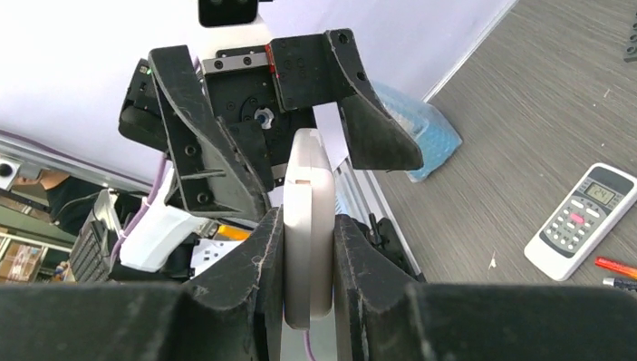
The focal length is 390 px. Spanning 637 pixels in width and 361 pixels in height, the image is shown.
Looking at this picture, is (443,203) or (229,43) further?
(443,203)

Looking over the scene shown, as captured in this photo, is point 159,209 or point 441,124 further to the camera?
point 441,124

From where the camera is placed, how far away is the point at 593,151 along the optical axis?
0.452 metres

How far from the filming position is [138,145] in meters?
0.750

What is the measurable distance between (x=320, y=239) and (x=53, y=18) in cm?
66.7

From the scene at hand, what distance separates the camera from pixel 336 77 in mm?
271

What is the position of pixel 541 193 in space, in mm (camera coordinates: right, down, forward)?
(277, 16, 485)

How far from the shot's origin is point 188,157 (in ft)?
0.752

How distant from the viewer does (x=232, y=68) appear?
25.8 centimetres

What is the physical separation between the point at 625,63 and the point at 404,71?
367mm

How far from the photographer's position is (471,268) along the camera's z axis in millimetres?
528

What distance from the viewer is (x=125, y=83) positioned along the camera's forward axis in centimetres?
67.1

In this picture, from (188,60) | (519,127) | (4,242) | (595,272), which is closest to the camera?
(188,60)

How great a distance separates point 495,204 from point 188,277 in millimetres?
448

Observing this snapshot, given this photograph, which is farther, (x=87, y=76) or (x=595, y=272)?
(x=87, y=76)

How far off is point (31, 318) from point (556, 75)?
0.620m

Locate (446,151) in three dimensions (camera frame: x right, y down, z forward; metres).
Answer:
(0.201, -0.046, 0.615)

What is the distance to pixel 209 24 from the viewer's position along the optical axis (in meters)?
0.264

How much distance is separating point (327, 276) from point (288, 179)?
33 mm

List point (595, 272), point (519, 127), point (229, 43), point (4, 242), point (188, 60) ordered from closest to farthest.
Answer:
point (188, 60), point (229, 43), point (595, 272), point (519, 127), point (4, 242)

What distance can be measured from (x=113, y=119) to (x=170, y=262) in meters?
0.316

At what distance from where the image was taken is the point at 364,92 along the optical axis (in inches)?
9.84

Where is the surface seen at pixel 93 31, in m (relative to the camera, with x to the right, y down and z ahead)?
(-0.353, -0.234, 0.606)
